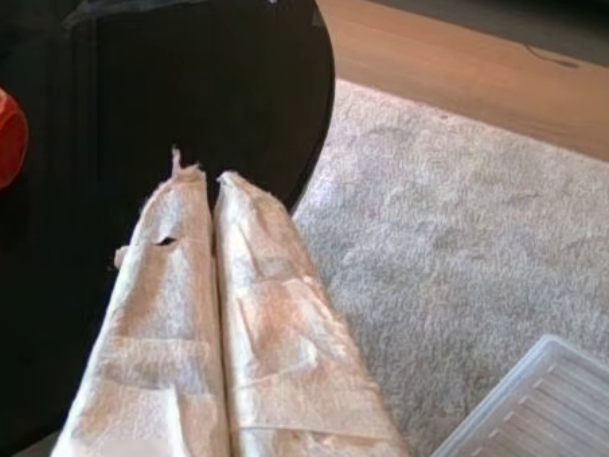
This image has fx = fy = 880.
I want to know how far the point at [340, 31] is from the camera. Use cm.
That's 164.2 cm.
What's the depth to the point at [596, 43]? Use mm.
About 1738 mm from the camera.
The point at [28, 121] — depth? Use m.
Close to 0.524 m.
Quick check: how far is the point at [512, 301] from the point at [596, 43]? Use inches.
Looks like 31.0 in.
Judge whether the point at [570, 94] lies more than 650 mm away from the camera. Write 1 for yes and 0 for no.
1
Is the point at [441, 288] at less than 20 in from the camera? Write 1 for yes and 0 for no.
0
